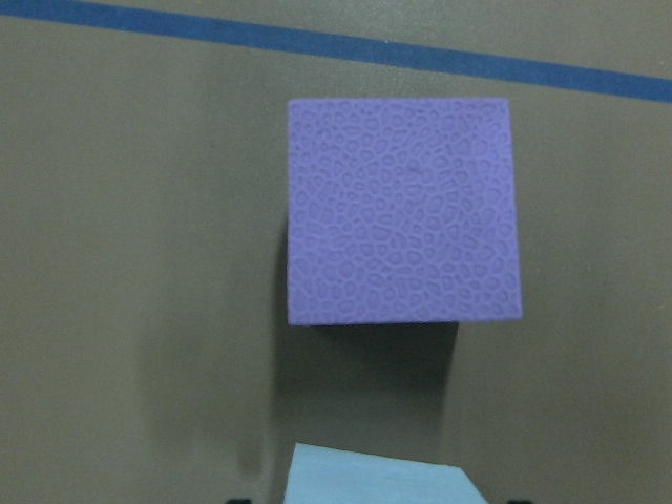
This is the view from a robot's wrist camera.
I'm curious how wide the purple block is. In cm, please.
Answer:
6.0
How much distance separates the camera from the purple block, in cm?
Answer:
12.8
